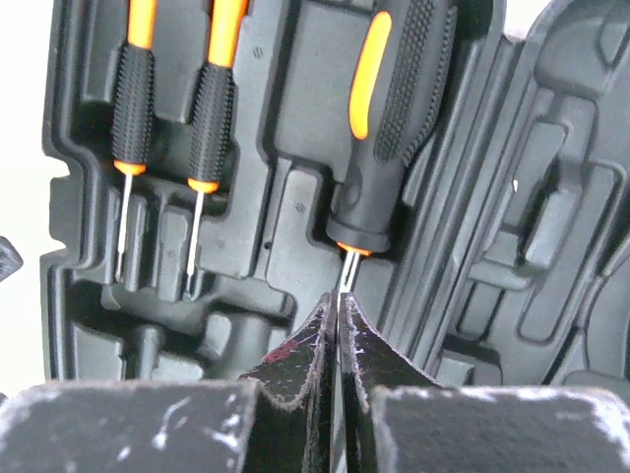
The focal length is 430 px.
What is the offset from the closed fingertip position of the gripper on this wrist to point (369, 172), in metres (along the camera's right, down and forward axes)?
(0.011, -0.043, -0.002)

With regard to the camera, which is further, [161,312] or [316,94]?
[161,312]

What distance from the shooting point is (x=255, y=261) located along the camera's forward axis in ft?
0.57

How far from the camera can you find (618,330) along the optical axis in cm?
16.9

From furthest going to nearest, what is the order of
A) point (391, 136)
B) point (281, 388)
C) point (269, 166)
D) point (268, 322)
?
point (268, 322)
point (269, 166)
point (391, 136)
point (281, 388)

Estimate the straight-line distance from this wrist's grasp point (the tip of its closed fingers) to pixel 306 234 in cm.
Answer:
3.0

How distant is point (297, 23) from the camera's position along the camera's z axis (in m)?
0.15

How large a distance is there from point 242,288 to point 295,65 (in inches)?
3.82

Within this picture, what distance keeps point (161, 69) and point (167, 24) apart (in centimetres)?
1.5

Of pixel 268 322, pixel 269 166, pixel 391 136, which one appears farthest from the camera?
pixel 268 322

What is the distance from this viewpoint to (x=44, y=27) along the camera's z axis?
0.18 metres

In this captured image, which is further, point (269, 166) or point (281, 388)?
point (269, 166)

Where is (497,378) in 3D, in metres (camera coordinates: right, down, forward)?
(0.077, 0.060, 0.173)

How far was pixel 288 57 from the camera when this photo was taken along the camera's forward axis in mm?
154

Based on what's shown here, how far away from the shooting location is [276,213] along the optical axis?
16.9 centimetres

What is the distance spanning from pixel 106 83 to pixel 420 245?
0.423 feet

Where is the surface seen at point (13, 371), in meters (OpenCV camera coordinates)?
(-0.165, 0.074, 0.245)

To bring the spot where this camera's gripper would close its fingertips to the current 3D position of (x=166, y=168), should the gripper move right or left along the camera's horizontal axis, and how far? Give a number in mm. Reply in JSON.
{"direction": "left", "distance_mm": 69}

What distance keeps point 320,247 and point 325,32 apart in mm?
78

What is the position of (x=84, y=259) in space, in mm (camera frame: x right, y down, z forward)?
(-92, 9, 178)

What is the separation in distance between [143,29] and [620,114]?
17.4 cm

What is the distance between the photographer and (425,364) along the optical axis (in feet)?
0.54

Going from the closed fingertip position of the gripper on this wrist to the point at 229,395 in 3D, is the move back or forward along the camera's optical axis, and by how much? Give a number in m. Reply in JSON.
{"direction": "back", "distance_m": 0.114}

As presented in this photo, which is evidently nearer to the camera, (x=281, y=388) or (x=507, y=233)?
(x=281, y=388)

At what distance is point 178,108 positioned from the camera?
0.521 ft

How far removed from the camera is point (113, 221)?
17.7cm
